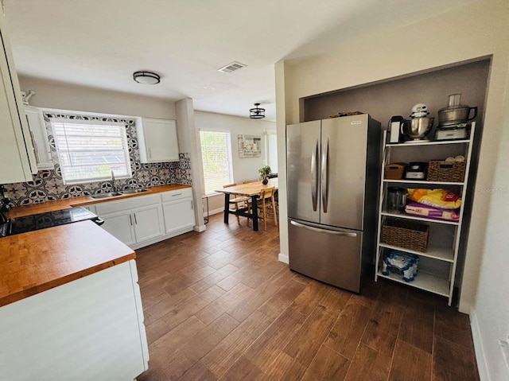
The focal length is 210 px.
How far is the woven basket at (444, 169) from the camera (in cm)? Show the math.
Edge pixels: (427, 170), (465, 171)
True size ≈ 31.8 cm
Apparent size = √((465 - 427)² + (171 - 170)²) = 38 px
Depth = focal length · true size / apparent size = 210 · 31.8 / 38 = 175.7 cm
